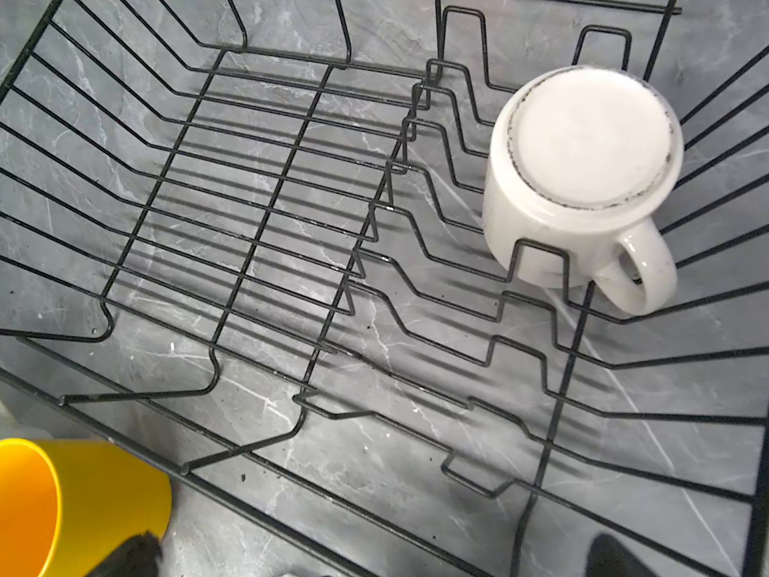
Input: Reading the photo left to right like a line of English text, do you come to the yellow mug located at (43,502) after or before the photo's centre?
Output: before
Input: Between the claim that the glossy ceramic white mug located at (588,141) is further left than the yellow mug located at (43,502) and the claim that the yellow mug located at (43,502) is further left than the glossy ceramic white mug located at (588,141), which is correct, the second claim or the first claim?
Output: the second claim
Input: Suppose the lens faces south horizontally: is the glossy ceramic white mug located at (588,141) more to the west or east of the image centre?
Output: west
